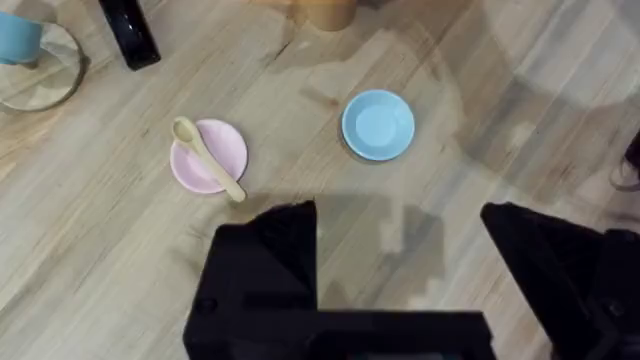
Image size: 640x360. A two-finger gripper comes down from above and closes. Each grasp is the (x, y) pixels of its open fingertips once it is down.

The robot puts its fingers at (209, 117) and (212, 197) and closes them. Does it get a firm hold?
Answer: Yes

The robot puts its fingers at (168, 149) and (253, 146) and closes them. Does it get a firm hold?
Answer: Yes

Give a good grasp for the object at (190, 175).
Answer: [[183, 192], [241, 128]]

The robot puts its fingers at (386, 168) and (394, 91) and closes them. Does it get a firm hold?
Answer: Yes

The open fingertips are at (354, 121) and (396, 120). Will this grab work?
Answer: No

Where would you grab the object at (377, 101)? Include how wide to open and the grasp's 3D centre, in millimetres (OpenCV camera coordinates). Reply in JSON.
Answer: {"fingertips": [[342, 104], [409, 151]], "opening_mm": 90, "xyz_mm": [65, -62, 403]}

